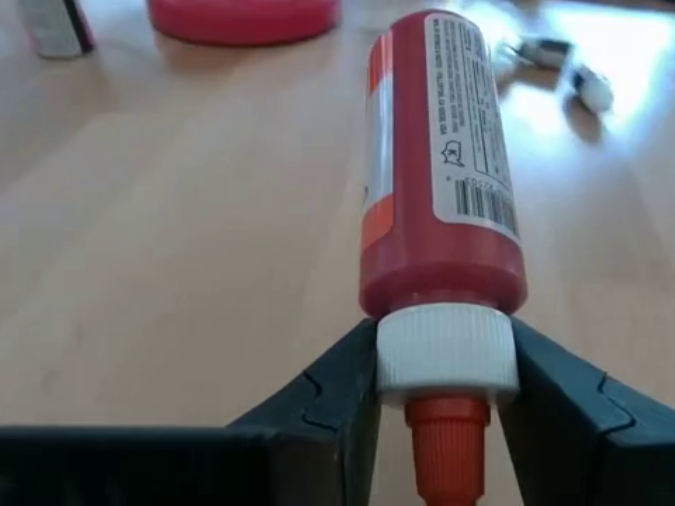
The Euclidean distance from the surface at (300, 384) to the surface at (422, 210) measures 40 millimeters.
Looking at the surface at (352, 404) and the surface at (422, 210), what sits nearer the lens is the surface at (352, 404).
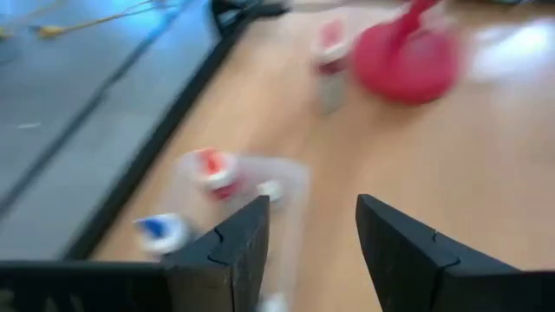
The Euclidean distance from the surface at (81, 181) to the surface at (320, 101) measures 1352 millimeters.
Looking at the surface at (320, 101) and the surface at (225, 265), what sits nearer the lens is the surface at (225, 265).
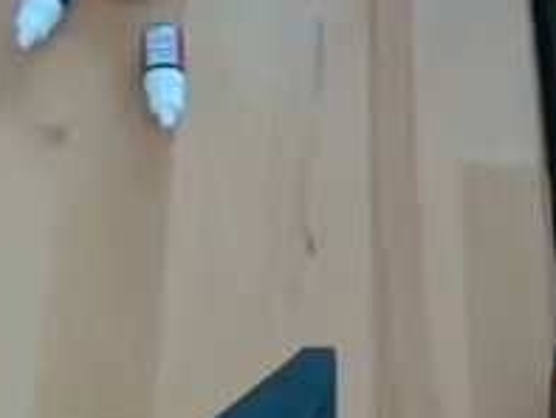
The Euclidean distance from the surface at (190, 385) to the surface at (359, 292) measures 88 millimeters.
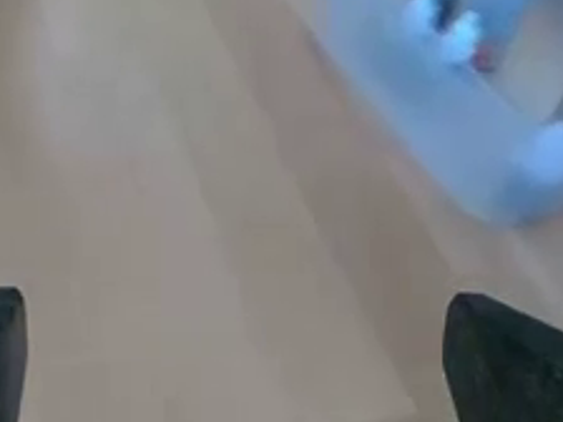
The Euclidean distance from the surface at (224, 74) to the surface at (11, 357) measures 352 millimeters.
